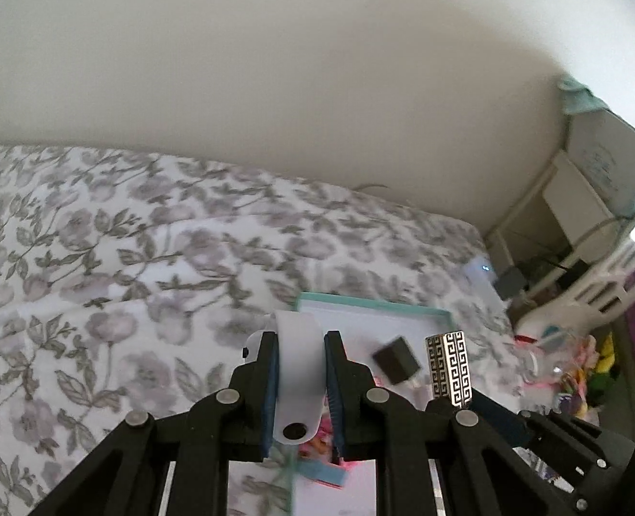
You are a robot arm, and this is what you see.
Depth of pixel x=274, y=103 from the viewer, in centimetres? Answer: about 44.4 centimetres
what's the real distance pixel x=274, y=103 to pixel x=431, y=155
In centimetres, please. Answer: about 31.1 centimetres
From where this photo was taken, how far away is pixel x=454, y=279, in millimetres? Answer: about 496 millimetres
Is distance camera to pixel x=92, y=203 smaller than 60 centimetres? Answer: yes
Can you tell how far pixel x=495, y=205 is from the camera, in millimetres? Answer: about 618 millimetres
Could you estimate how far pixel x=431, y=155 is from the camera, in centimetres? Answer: about 52.5 centimetres
